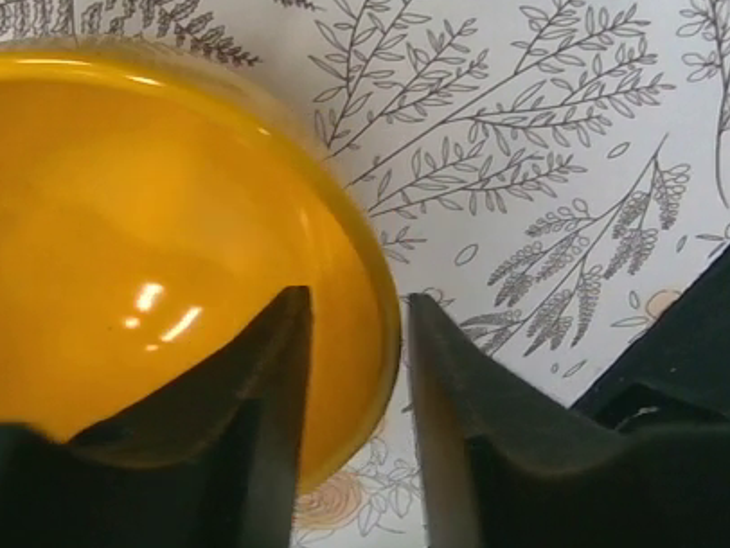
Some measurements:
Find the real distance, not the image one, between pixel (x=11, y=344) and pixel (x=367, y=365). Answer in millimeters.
81mm
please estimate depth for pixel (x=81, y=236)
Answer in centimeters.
16.3cm
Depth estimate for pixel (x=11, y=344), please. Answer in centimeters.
15.9cm
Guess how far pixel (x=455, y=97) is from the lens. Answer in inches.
6.4in
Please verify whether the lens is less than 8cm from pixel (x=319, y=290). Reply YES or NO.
NO
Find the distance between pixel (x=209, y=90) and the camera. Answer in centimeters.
10.9cm
